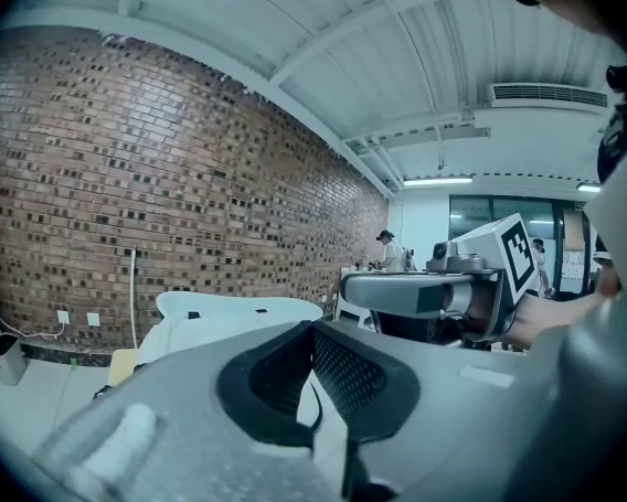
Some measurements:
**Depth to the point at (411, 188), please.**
About 331.5 centimeters.

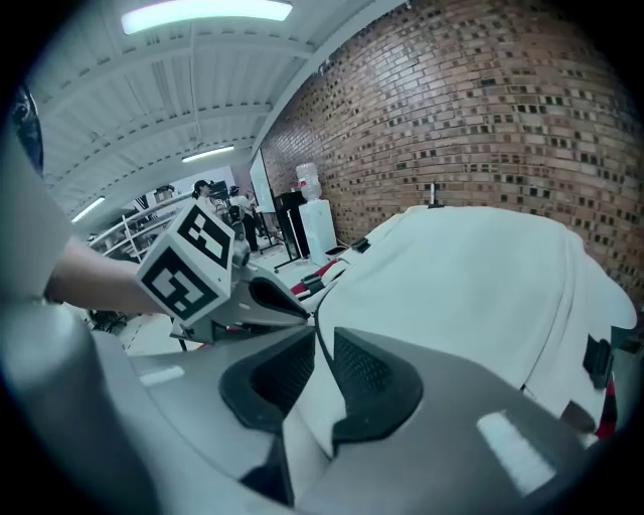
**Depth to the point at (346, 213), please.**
About 177.0 centimeters.

